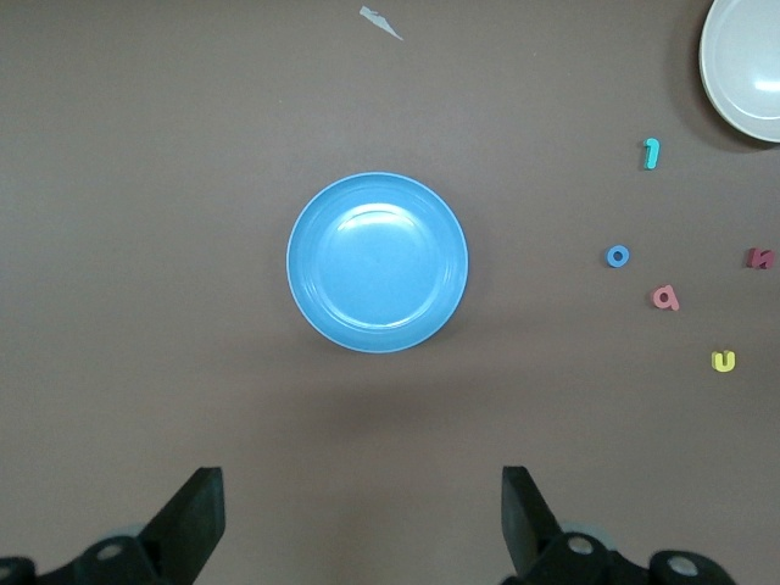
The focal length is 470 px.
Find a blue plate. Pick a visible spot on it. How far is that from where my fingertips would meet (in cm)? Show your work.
Where the fingertips would meet: pixel (364, 476), depth: about 16.4 cm
Blue plate: pixel (378, 262), depth: about 53.3 cm
Ahead = object depth - fingertip depth = 53.3 - 16.4 = 36.9 cm
Right of the fingertips: about -0.7 cm
Down from the fingertips: about -10.2 cm
Total distance = sqrt(ahead^2 + right^2 + down^2) = sqrt(36.9^2 + (-0.7)^2 + (-10.2)^2) = 38.3 cm
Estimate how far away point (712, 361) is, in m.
0.560
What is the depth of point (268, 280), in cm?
54.1
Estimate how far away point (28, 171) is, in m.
0.520
